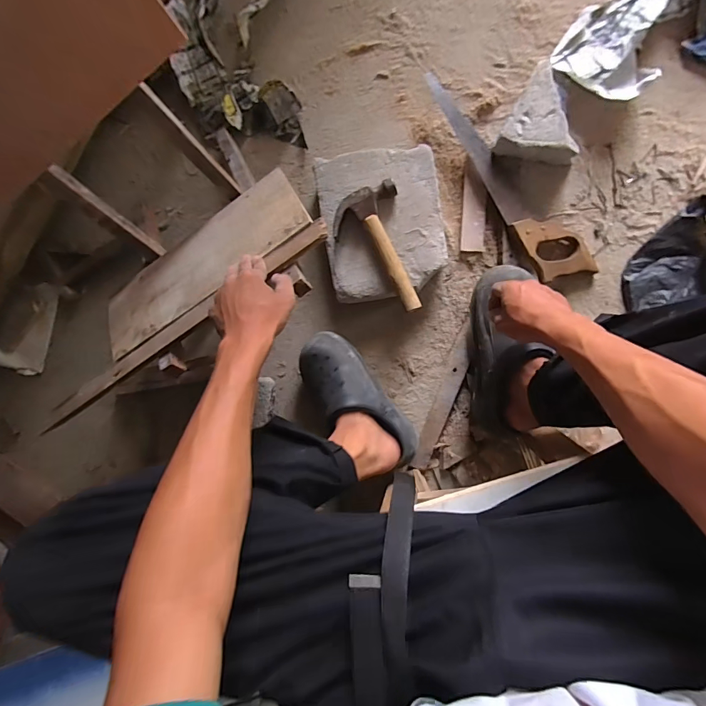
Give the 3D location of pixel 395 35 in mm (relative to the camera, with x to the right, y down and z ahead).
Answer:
(77, -576, 707)

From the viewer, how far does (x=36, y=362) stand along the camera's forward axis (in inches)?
34.56

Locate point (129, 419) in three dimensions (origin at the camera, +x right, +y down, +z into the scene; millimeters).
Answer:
(-459, 137, 801)

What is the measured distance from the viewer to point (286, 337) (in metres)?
0.780

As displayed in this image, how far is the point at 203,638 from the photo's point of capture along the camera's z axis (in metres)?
0.255

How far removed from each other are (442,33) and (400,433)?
27.99 inches

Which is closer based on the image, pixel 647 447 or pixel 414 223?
pixel 647 447

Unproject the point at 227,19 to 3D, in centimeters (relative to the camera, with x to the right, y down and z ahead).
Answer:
(-24.9, -66.1, 77.3)

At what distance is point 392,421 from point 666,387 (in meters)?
0.414

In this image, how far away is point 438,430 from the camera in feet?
2.328

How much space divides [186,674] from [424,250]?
0.598 m

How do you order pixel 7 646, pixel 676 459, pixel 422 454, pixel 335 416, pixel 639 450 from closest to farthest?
pixel 676 459 < pixel 639 450 < pixel 335 416 < pixel 422 454 < pixel 7 646

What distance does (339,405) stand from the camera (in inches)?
25.54

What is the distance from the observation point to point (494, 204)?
66.1cm

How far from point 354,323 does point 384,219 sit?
0.206 m

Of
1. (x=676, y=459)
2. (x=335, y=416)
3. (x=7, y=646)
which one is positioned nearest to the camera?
(x=676, y=459)

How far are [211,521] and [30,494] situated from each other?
888 mm

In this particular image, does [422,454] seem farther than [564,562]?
Yes

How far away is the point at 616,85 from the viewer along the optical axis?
25.38 inches

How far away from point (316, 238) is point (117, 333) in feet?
1.133

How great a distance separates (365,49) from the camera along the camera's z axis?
2.355 feet

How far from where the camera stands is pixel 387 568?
344mm

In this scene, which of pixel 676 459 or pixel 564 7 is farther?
pixel 564 7
